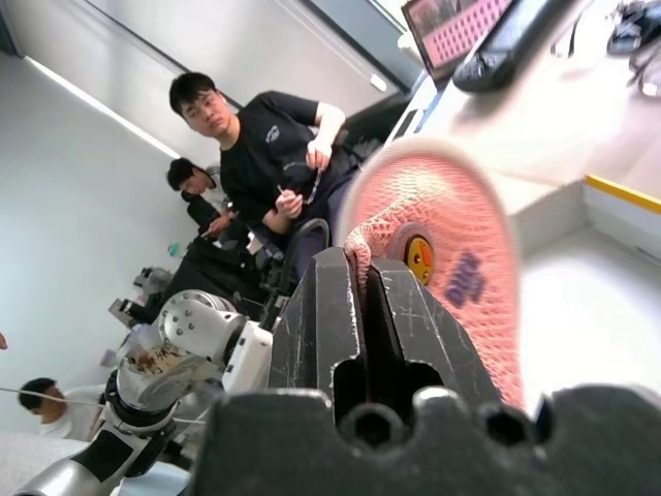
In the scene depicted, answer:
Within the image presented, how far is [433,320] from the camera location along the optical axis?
0.071 metres

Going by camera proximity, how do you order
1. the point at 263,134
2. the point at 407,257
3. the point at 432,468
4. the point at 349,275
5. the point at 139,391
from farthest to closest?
the point at 263,134 > the point at 139,391 > the point at 407,257 > the point at 349,275 > the point at 432,468

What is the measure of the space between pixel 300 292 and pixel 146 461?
42.9 cm

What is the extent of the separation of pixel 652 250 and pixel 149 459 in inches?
18.18

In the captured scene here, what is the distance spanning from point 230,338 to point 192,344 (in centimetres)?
3.4

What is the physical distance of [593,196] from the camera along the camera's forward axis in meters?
0.274

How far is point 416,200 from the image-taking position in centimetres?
13.7

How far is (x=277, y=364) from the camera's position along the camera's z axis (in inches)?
2.65

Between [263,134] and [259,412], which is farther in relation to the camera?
[263,134]

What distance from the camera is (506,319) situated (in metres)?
0.135

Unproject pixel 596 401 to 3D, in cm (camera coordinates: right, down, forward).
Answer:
(4.0, 2.3, 6.0)

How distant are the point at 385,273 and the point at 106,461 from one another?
41.8 cm

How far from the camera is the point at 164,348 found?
36.8cm

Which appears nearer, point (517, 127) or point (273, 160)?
point (517, 127)

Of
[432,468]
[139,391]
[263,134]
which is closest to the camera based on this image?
[432,468]

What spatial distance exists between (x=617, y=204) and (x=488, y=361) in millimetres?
193

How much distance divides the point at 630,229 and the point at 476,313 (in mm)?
181

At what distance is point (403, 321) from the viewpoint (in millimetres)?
70

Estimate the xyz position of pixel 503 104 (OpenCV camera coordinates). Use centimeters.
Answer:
(21.3, -17.1, 48.4)

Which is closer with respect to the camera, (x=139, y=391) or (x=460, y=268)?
(x=460, y=268)

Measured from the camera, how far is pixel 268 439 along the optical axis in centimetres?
5.5

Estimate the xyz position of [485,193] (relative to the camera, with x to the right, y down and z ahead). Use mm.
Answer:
(58, -20, 147)

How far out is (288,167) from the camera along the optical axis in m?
1.317
